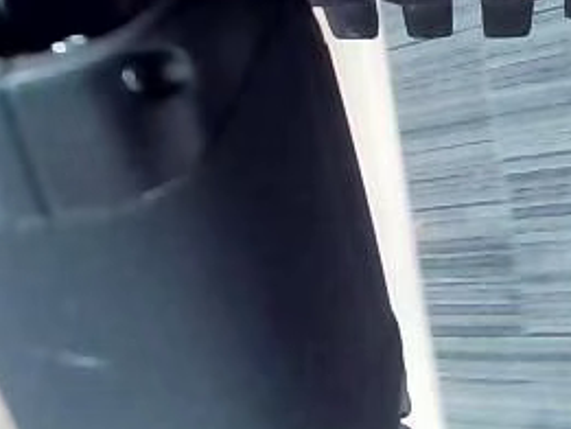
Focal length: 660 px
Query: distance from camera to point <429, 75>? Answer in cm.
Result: approx. 69.1 centimetres
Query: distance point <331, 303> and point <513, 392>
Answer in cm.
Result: approx. 68.0 centimetres
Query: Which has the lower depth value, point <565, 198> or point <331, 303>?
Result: point <331, 303>
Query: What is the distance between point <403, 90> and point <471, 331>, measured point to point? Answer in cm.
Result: approx. 27.3 centimetres
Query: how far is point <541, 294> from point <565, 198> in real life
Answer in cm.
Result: approx. 10.3 centimetres
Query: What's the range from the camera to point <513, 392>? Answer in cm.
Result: approx. 68.2 centimetres
